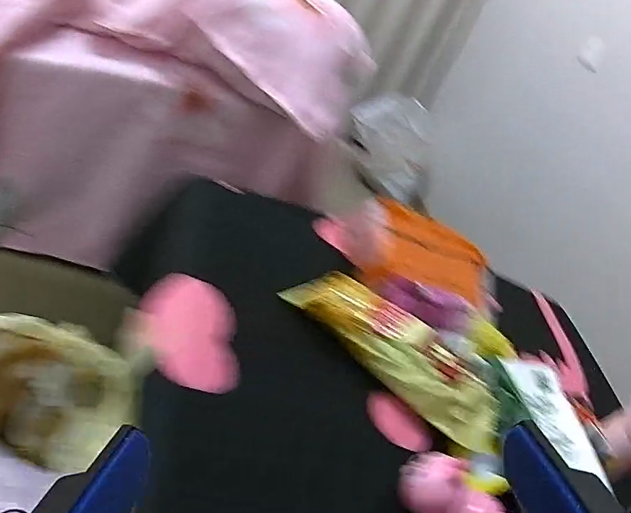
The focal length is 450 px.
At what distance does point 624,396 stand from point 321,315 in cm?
82.1

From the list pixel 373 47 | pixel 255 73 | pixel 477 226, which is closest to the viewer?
pixel 255 73

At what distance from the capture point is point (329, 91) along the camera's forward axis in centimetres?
41.8

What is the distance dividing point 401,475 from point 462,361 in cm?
8.8

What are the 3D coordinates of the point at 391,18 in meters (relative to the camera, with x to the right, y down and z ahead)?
(0.364, -1.182, 1.947)

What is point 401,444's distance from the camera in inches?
9.96

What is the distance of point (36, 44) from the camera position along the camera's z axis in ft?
1.257

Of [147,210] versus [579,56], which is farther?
[579,56]

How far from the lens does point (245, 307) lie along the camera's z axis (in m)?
0.289

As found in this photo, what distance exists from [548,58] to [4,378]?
161.9cm

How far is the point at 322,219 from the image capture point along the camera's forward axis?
0.432 metres

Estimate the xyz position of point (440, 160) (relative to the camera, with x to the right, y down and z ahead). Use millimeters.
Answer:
(540, -430, 1867)

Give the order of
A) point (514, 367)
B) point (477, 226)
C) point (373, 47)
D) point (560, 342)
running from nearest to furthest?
1. point (514, 367)
2. point (560, 342)
3. point (477, 226)
4. point (373, 47)

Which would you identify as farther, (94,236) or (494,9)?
(494,9)

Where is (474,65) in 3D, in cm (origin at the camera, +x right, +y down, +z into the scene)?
(69.6, -87.1, 177.3)

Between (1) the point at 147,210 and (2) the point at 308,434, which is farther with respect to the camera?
(1) the point at 147,210

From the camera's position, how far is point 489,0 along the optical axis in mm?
1758

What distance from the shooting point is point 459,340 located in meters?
0.328

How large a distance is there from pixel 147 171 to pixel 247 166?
11.1 centimetres

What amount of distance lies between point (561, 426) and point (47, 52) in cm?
57.6

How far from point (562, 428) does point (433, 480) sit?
10.0 centimetres

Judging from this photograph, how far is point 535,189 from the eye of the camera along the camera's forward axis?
1217 millimetres

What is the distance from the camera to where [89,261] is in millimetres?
517
